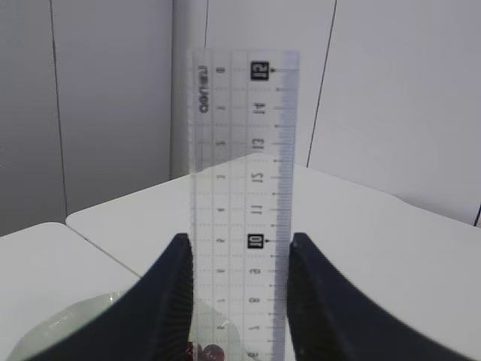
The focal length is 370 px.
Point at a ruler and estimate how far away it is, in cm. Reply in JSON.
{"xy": [243, 92], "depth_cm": 10.3}
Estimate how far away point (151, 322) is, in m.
0.072
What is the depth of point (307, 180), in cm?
92.0
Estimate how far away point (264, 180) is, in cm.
10.9
